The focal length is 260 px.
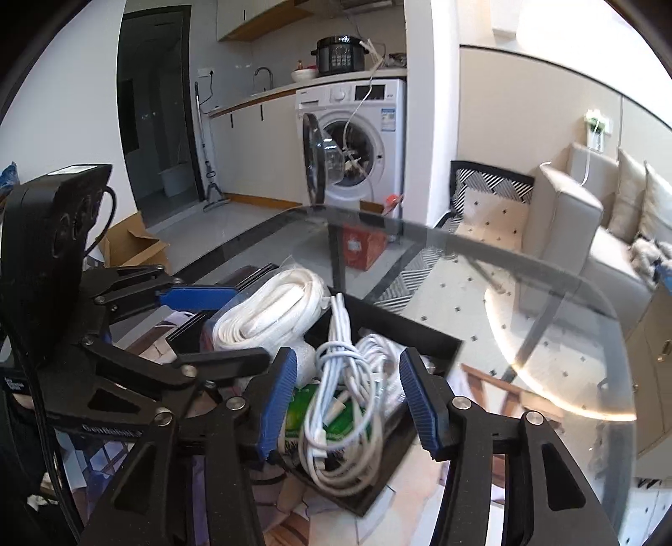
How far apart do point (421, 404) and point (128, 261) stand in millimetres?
1343

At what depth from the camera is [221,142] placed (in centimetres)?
171.0

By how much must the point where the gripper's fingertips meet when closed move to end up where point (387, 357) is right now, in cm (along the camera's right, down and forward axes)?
(2.3, 0.4, 2.4)

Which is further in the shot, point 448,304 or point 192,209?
point 192,209

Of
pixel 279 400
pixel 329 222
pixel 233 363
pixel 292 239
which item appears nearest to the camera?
pixel 279 400

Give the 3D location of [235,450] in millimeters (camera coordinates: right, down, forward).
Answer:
(-30, 42, 54)

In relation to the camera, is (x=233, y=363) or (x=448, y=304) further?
(x=448, y=304)

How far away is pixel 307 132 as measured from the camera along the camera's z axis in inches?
43.89

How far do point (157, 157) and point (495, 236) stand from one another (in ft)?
12.054

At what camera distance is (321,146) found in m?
0.863

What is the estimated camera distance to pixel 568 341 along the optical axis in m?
0.240

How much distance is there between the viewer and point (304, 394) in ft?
0.460

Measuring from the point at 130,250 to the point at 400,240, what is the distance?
4.533 feet

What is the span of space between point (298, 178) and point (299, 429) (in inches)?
65.43

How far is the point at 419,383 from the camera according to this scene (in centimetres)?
9.0

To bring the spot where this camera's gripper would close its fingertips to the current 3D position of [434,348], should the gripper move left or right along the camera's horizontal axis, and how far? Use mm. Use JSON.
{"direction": "right", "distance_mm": 54}

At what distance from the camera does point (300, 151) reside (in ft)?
4.537

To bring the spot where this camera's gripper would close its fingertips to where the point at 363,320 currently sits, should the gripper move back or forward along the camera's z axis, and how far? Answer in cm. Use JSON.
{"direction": "forward", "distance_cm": 5.4}

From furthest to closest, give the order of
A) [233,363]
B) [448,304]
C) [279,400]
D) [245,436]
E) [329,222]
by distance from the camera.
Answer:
1. [329,222]
2. [448,304]
3. [233,363]
4. [279,400]
5. [245,436]

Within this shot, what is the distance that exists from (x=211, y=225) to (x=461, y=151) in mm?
1776

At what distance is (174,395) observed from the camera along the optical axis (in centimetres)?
8.8

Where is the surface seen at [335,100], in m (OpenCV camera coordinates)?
(-0.063, -0.902, 0.974)

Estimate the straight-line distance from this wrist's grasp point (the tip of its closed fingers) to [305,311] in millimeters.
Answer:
46

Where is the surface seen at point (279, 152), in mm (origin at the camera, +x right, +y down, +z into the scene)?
(-456, -912, 1484)

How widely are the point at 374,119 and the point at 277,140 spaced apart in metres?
0.777

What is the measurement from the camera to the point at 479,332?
0.898ft

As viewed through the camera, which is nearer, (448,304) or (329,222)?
(448,304)
